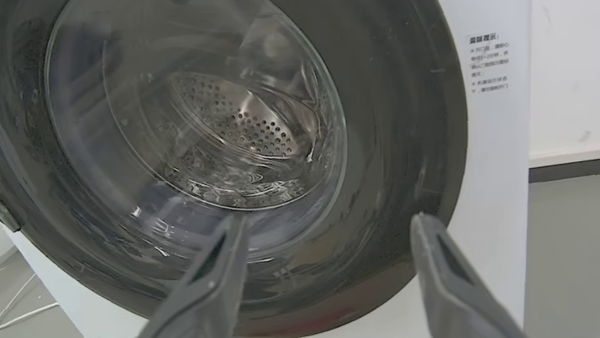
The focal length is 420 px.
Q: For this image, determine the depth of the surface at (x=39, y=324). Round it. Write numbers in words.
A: one hundred nine centimetres
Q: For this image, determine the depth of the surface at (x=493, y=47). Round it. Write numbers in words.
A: thirty-four centimetres
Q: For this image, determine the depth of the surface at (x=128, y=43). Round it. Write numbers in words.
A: forty-two centimetres
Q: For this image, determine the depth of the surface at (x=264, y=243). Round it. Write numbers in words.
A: forty-eight centimetres
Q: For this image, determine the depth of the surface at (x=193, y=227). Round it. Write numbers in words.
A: fifty-one centimetres
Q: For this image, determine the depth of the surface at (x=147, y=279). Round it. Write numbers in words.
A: fifty centimetres
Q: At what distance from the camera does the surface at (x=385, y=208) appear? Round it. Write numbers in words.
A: thirty-nine centimetres
